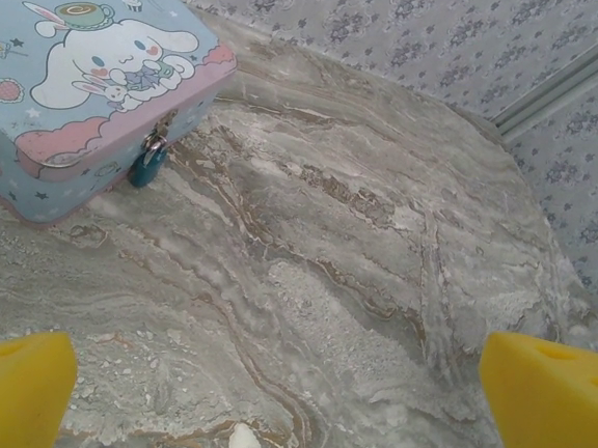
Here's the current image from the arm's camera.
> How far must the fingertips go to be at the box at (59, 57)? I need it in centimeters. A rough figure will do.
About 21 cm
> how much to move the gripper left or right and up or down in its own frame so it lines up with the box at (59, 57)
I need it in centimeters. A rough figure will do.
12 cm left and 5 cm up
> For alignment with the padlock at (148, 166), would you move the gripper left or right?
Left
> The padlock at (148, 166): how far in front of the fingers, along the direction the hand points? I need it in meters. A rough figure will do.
About 0.19 m
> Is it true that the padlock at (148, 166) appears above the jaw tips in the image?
Yes
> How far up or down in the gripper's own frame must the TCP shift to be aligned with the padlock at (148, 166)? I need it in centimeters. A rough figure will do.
3 cm down
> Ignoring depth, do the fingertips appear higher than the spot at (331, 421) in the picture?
Yes
